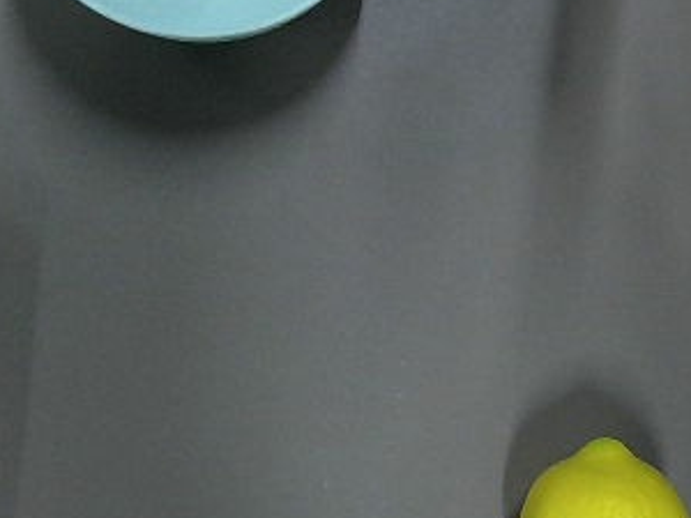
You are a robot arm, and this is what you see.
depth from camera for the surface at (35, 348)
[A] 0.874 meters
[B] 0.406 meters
B
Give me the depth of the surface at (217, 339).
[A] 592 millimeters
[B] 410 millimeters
B
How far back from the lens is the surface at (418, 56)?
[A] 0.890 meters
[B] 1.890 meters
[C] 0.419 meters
C
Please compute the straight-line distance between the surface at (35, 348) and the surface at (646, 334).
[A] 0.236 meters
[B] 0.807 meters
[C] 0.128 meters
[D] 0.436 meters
A
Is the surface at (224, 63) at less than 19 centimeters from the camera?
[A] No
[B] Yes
A
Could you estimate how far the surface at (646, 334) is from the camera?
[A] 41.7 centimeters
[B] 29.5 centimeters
A
